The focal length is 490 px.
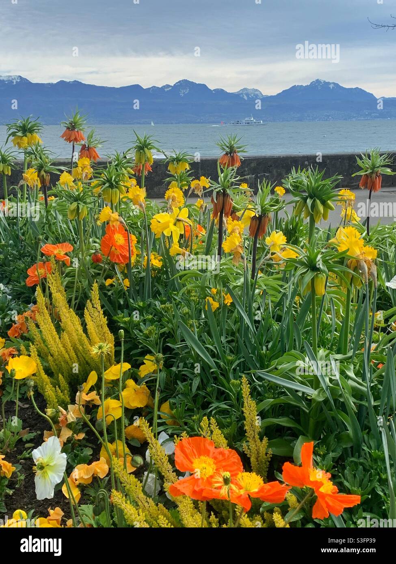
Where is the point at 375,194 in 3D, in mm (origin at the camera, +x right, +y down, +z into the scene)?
(3510, -1719, 9711)

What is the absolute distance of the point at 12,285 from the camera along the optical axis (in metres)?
3.40

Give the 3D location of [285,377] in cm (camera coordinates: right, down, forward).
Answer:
(32, 34, 177)

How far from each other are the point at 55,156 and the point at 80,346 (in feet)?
7.87

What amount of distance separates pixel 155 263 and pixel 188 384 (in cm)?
97

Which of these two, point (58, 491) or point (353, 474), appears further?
point (58, 491)

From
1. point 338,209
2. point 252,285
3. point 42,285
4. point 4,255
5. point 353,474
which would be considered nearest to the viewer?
point 353,474

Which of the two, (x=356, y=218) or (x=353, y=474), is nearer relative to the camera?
(x=353, y=474)

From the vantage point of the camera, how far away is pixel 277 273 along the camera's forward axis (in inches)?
113

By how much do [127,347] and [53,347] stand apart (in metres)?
0.37

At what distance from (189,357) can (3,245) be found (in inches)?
90.3

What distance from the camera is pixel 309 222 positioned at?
1.94 meters

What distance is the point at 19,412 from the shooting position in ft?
7.59

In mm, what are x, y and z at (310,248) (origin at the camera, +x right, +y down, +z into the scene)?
(344, -103, 1513)

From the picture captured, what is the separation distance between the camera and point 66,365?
7.33ft

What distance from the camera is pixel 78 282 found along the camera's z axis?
116 inches

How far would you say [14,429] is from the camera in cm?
205

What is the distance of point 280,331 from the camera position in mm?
1958

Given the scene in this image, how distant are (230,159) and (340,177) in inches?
57.7

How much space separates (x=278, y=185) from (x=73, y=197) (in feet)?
22.7

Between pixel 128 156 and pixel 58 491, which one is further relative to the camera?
pixel 128 156

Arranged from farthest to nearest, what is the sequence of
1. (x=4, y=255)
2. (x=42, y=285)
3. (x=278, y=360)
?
(x=4, y=255), (x=42, y=285), (x=278, y=360)

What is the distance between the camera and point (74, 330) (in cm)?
222
